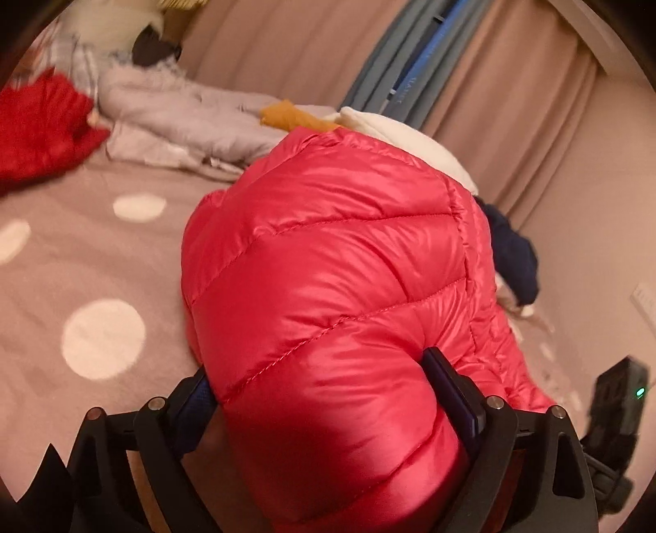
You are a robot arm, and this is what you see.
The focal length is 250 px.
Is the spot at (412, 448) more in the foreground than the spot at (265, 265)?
Yes
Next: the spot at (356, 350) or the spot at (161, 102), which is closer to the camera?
The spot at (356, 350)
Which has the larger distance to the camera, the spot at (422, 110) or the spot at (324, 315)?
The spot at (422, 110)
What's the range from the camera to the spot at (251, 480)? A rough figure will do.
73 mm
